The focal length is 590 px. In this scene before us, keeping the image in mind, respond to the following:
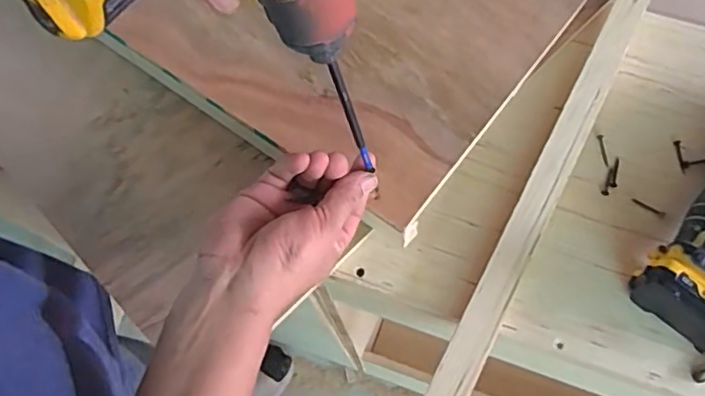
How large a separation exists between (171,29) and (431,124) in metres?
0.258

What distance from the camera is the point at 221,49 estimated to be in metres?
0.546

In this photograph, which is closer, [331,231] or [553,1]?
[331,231]

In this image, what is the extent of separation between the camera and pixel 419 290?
1.635 feet

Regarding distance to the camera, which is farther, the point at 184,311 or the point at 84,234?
the point at 84,234

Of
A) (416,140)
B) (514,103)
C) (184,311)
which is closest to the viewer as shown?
(184,311)

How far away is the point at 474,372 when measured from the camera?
1.487 feet

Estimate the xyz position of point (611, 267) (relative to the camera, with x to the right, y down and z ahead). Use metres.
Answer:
(0.224, 0.060, 0.490)

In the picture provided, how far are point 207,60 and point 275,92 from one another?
71mm

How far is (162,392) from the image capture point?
1.204ft

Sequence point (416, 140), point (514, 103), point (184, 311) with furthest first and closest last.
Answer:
point (514, 103) > point (416, 140) > point (184, 311)

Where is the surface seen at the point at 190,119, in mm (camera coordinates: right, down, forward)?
(-151, -75, 567)

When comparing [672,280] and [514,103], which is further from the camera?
[514,103]

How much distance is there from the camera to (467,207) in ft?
1.695

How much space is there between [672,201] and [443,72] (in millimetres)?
238

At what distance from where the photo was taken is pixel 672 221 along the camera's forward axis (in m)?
0.496

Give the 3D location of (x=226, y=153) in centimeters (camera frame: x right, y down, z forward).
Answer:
(-11.4, -4.2, 55.0)

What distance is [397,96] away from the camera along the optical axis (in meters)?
0.522

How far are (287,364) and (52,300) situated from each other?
92.7cm

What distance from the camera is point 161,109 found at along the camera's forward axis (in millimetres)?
573

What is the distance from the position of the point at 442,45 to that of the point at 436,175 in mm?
146

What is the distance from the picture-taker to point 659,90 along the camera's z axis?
0.547 meters

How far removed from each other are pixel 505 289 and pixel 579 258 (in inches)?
3.19
